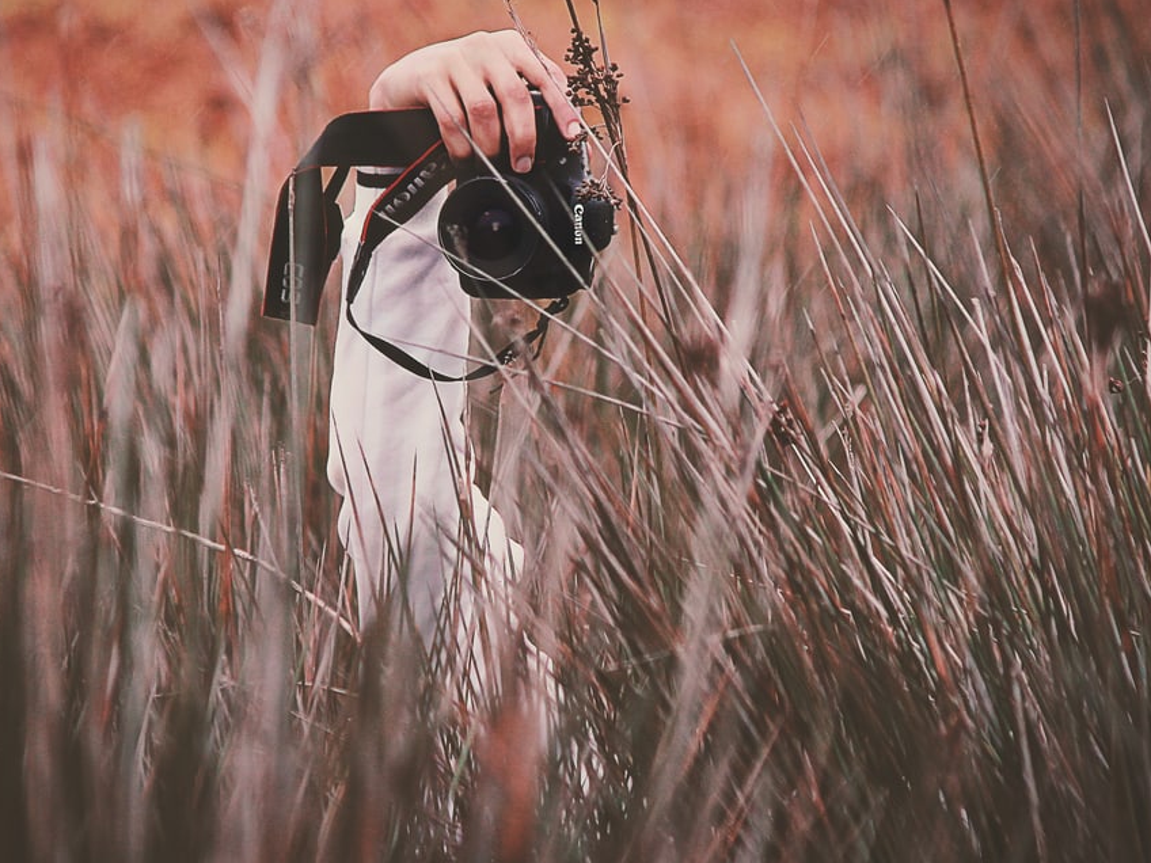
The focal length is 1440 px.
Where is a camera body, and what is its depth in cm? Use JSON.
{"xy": [527, 220], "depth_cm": 84.7}
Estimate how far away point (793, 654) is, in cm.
72.7
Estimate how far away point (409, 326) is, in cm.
87.9
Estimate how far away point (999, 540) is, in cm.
77.7
